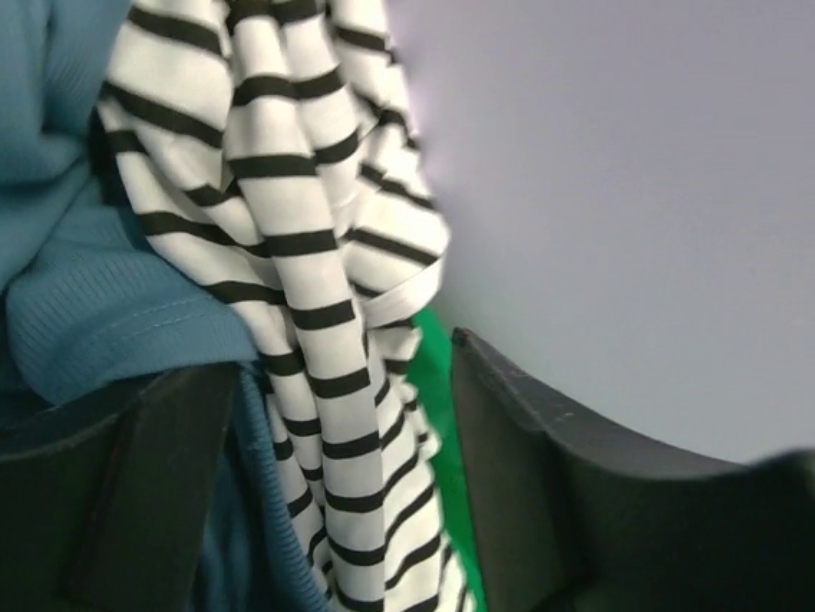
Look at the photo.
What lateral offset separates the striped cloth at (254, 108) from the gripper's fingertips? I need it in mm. Left by 19 millimeters.
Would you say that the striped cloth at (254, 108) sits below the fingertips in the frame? No.
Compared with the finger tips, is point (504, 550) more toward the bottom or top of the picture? Bottom.
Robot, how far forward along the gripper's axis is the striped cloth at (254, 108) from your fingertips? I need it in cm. 2.6 centimeters.
